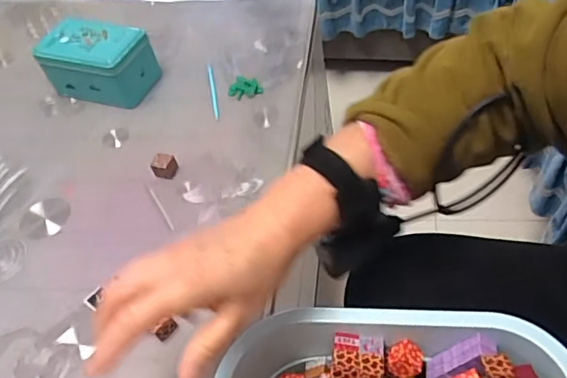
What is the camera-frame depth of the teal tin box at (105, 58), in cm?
68.9
